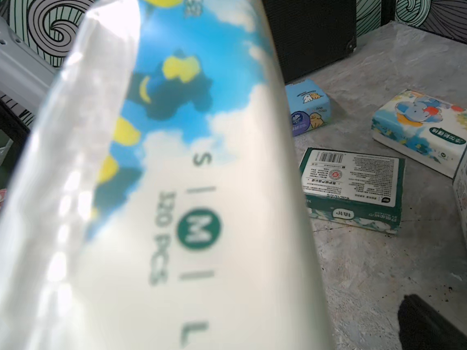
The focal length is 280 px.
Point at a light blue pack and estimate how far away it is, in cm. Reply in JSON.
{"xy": [307, 99], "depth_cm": 51.7}
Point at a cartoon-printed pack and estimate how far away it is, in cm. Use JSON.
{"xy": [418, 125], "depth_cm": 41.3}
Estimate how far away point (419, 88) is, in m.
0.56
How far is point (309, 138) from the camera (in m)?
0.53
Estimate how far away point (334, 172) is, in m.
0.38
